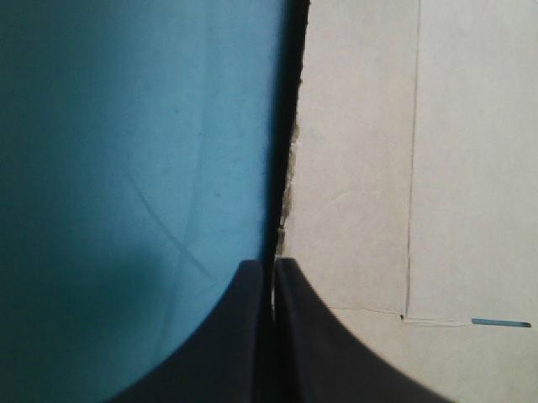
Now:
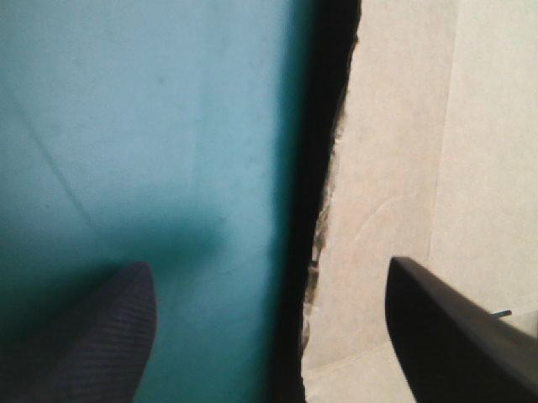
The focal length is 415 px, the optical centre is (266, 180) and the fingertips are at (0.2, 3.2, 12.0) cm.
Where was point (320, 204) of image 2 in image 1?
[285, 186]
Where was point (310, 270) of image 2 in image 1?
[279, 231]
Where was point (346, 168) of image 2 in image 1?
[302, 163]
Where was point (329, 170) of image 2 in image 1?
[288, 163]
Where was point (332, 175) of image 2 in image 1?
[290, 167]
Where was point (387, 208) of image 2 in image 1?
[348, 198]
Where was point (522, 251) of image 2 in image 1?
[536, 266]
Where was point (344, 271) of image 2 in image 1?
[308, 236]
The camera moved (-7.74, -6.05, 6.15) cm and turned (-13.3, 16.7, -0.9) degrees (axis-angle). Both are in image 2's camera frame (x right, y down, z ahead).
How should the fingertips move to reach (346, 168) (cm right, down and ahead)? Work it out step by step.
Match in image 1: (302, 163)
Lens distortion: small
Corrected for the turn = (302, 163) rotated by (13.3, -16.7, 0.9) degrees = (179, 61)
Disparity in x = 179 - 346 = -167 px
Pixels from centre = 179 - 266 = -87 px
Depth = (focal length * move right - pixels from centre * move ahead) / disparity = (415 * (-7.74) - (-87) * 6.15) / (-167) = (-3212.1 - (-535.05)) / (-167) = -2677.05 / (-167) = 16.0 cm
Right of the camera = (x - centre x) * depth / focal length = (346 - 266) * 16.0 / 415 = 3.1 cm
Down from the camera = (y - centre y) * depth / focal length = (168 - 180) * 16.0 / 415 = -0.5 cm
Offset = (right, down, depth) - fingertips = (3.1, -0.5, 16.0) - (0.2, 3.2, 12.0) = (2.9, -3.7, 4.0) cm
Would the fingertips close on that exact spot? no
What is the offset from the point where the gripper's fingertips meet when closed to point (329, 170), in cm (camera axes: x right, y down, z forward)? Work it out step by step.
Match in image 1: (288, 163)
Lens distortion: small
Corrected for the turn = (288, 163) rotated by (13.3, -16.7, 0.9) degrees = (164, 61)
Disparity in x = 164 - 329 = -165 px
Pixels from centre = 164 - 266 = -102 px
Depth = (focal length * move right - pixels from centre * move ahead) / disparity = (415 * (-7.74) - (-102) * 6.15) / (-165) = (-3212.1 - (-627.3)) / (-165) = -2584.8 / (-165) = 15.7 cm
Right of the camera = (x - centre x) * depth / focal length = (329 - 266) * 15.7 / 415 = 2.4 cm
Down from the camera = (y - centre y) * depth / focal length = (170 - 180) * 15.7 / 415 = -0.4 cm
Offset = (right, down, depth) - fingertips = (2.4, -0.4, 15.7) - (0.2, 3.2, 12.0) = (2.2, -3.6, 3.7) cm
Would the fingertips close on that exact spot? no
